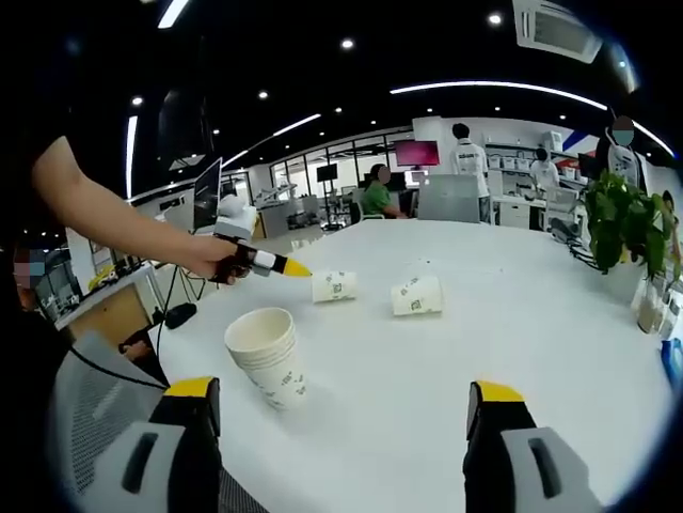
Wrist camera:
Input: please estimate depth for the paper cup near x=418, y=296
In meters, please.
Output: 0.34
Input: please estimate depth for the red monitor
In meters, please.
Output: 2.63
Input: need width of the paper cup near x=418, y=296
In meters, please.
Output: 0.05
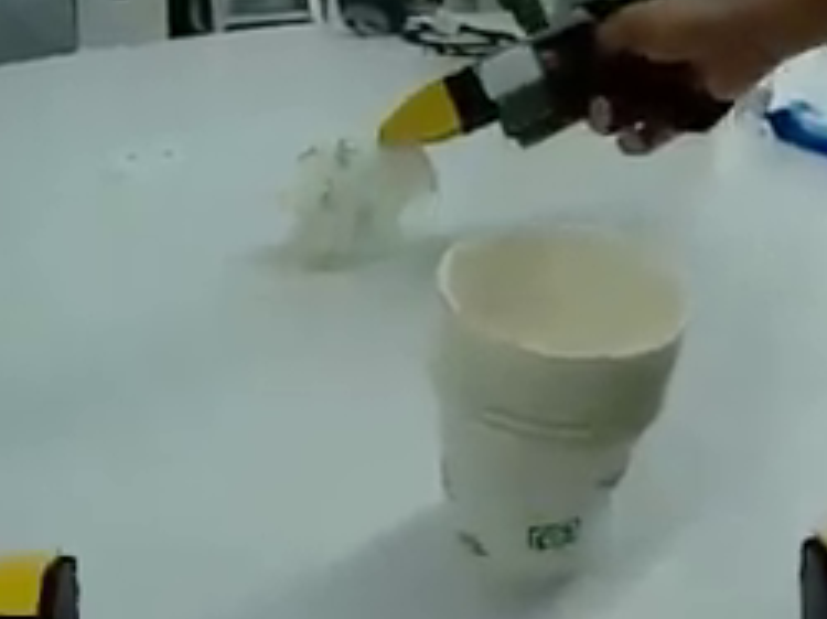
Input: please estimate depth for the cup near x=564, y=316
In meters, please.
Output: 0.22
Input: need width of the cup near x=564, y=316
In meters, please.
Output: 0.06
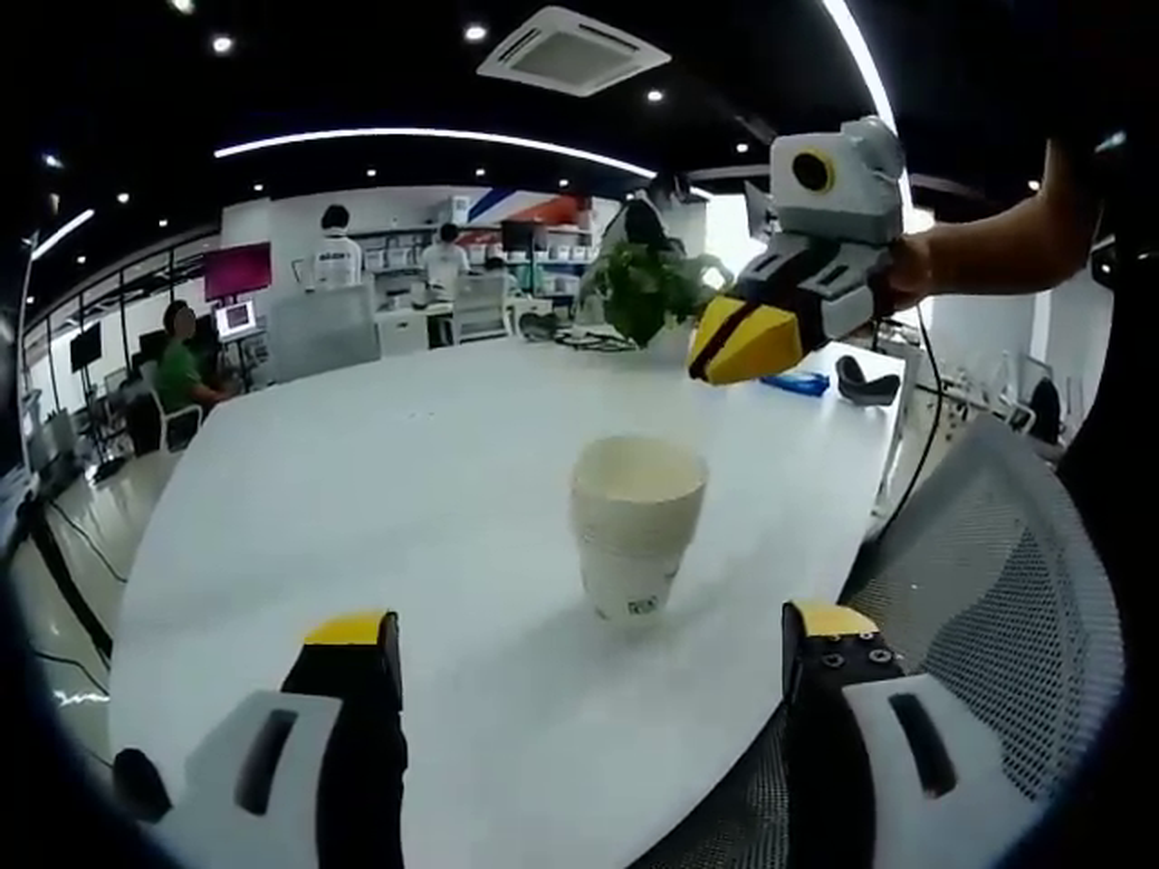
Input: please estimate depth for the cup near x=638, y=487
In meters, please.
Output: 0.20
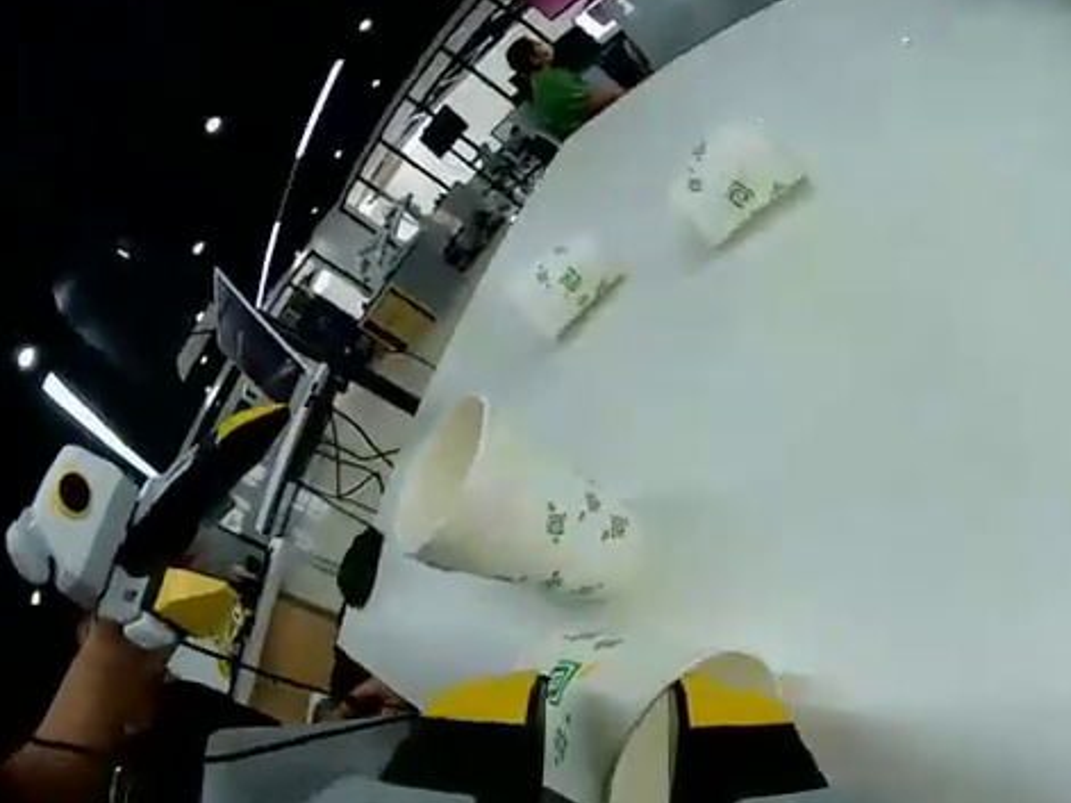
Input: please estimate depth for the white paper cup near x=571, y=276
In meters, please.
Output: 0.36
